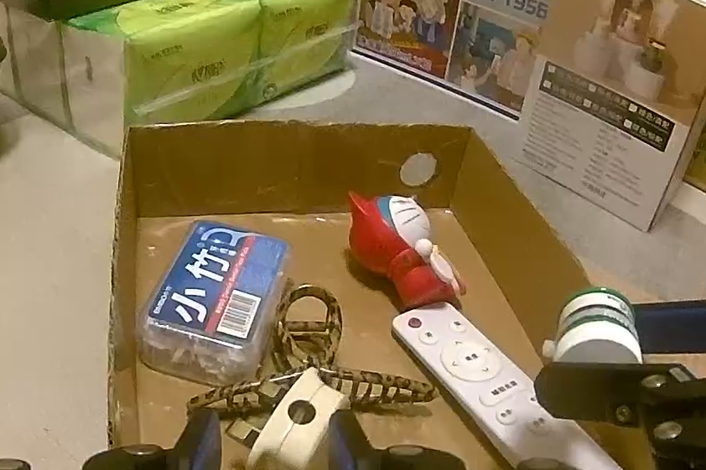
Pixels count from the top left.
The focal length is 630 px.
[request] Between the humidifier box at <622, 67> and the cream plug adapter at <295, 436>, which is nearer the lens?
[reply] cream plug adapter
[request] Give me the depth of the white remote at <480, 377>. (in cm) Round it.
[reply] 28
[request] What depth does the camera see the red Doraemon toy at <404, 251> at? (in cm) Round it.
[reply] 31
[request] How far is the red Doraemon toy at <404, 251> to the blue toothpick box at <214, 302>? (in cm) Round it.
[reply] 10
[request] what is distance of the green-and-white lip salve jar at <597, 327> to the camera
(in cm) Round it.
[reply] 18
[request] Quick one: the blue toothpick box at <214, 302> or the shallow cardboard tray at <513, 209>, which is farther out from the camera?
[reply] shallow cardboard tray
